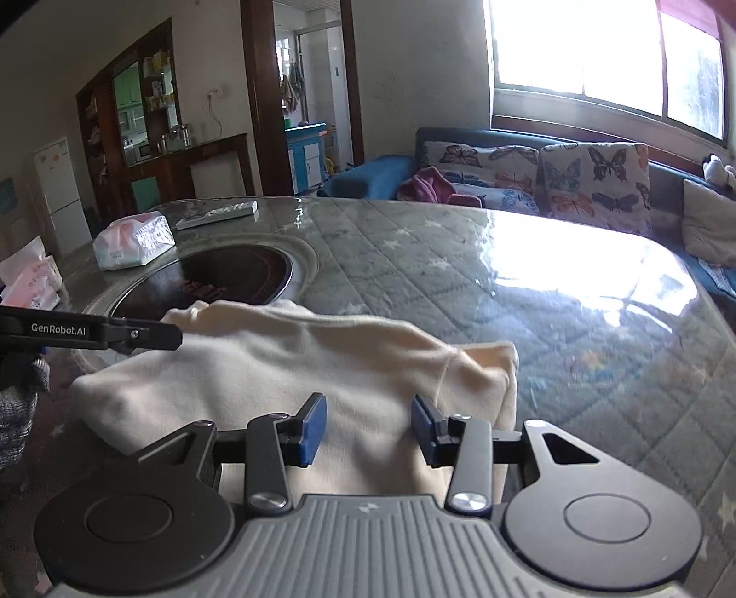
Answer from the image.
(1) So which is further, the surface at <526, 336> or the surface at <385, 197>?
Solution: The surface at <385, 197>.
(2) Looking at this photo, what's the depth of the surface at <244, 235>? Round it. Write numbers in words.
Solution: Forty-eight centimetres.
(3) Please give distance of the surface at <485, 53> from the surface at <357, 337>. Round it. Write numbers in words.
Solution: Two hundred centimetres.
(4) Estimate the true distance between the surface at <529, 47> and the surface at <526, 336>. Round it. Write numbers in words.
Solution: Two hundred seventy centimetres.
